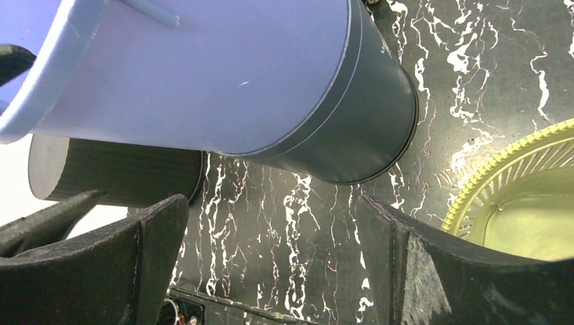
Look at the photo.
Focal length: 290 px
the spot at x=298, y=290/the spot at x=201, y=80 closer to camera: spot at x=201, y=80
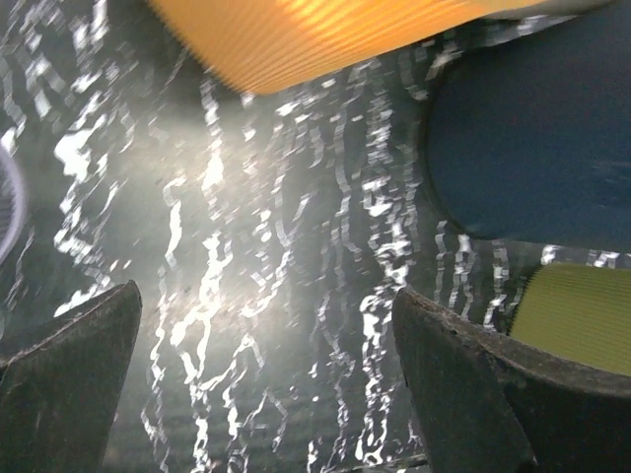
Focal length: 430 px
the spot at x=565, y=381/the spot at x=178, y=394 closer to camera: spot at x=565, y=381
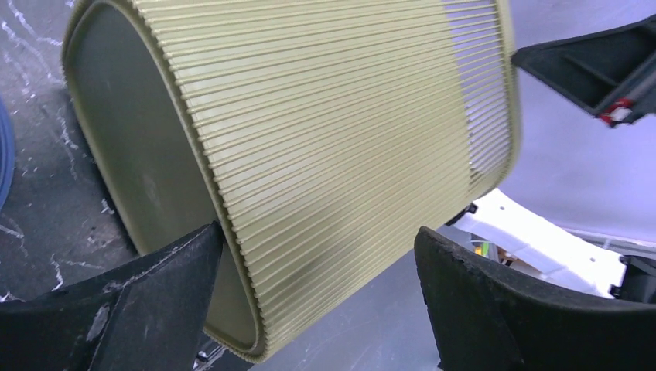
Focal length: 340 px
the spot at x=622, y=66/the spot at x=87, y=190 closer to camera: spot at x=622, y=66
